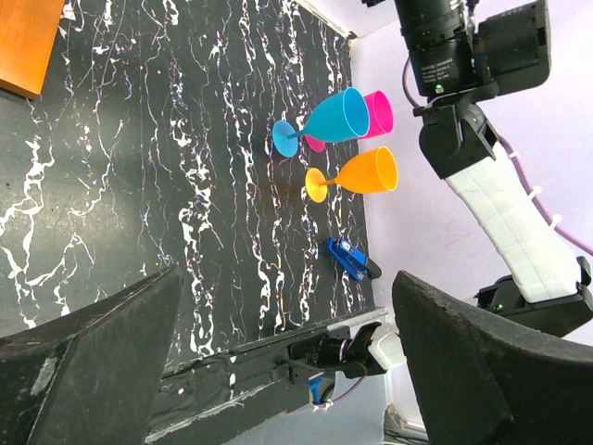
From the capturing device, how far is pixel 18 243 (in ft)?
1.211

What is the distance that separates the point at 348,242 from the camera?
2.583 feet

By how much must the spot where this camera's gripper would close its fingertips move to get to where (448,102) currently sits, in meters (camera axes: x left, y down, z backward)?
(-0.163, -0.143, -0.217)

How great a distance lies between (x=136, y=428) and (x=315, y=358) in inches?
24.20

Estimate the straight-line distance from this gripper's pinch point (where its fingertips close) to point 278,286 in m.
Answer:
0.513

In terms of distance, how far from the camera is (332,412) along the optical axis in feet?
2.398

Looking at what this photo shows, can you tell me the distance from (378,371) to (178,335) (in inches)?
13.20

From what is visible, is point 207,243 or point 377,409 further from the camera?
point 377,409

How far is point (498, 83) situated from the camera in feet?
1.139

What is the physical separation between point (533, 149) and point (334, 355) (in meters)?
0.569

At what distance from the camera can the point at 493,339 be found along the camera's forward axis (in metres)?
0.074

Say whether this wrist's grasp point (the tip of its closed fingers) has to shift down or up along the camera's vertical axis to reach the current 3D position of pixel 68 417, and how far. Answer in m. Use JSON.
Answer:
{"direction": "down", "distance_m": 0.020}

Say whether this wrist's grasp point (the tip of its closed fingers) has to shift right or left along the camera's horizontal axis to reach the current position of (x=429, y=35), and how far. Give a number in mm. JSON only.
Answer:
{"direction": "right", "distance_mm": 137}

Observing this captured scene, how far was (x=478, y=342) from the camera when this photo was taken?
0.258 feet

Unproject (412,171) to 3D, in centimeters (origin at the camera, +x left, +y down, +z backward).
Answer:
(-30.3, -13.3, -89.4)

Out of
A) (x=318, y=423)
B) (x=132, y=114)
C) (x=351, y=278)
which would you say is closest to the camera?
(x=132, y=114)

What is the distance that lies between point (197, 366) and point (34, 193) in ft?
0.994

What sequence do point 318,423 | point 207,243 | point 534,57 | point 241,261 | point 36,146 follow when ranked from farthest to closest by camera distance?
point 318,423 > point 241,261 > point 207,243 > point 36,146 > point 534,57

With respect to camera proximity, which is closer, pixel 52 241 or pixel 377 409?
pixel 52 241

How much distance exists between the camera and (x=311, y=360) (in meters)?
0.676

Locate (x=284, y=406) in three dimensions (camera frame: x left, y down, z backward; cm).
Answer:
(0.9, 31.6, -62.9)

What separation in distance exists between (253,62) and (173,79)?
19.3 centimetres

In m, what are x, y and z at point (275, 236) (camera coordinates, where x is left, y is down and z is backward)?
(0.026, 0.022, -0.663)

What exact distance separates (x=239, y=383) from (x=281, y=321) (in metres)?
0.130

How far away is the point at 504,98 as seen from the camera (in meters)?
0.762

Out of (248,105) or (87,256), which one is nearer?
(87,256)

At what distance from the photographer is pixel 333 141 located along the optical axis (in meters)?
0.638
